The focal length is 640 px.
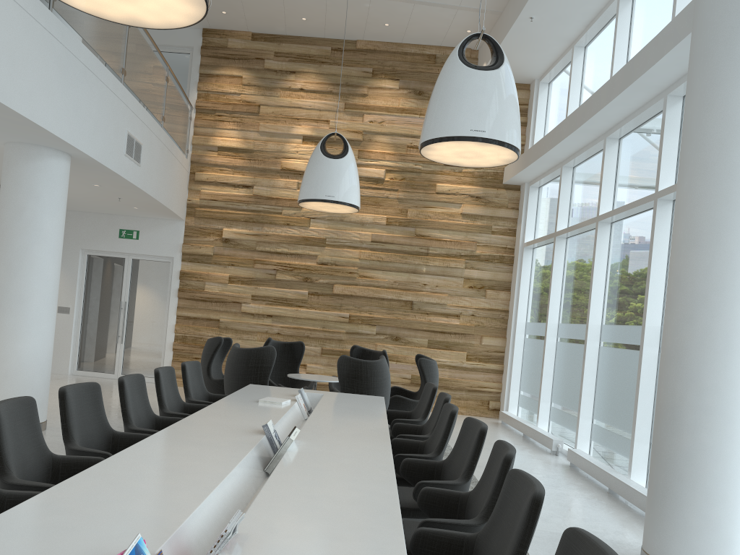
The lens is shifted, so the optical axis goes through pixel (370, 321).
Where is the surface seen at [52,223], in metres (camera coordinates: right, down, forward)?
(-3.46, -1.07, 6.98)

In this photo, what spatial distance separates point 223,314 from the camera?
470 inches

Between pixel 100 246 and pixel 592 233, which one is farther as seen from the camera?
pixel 100 246

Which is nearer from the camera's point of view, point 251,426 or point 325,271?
point 251,426

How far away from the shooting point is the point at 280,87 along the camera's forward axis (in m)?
11.9

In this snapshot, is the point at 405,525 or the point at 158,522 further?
the point at 405,525

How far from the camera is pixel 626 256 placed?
7.74m

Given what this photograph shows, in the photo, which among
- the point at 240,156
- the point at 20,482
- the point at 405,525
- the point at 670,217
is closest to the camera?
the point at 20,482

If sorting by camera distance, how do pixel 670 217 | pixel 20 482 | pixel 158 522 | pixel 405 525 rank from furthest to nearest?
pixel 670 217, pixel 405 525, pixel 20 482, pixel 158 522

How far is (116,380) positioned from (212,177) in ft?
13.8

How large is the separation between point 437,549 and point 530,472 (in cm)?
472

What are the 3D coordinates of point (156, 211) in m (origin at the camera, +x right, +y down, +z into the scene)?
(-3.70, -1.92, 11.11)

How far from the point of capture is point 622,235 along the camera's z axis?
790 cm

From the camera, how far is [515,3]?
31.2 feet

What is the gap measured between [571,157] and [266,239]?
554 centimetres

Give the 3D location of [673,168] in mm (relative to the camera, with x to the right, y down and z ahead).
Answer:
(3178, -1609, 6702)

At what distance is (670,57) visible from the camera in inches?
236

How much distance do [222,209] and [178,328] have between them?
2369 mm

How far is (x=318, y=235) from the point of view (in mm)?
11862

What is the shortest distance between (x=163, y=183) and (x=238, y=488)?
7.96m

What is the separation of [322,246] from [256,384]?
4796mm

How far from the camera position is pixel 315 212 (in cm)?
1186

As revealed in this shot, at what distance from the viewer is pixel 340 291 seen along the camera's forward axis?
11.8 metres
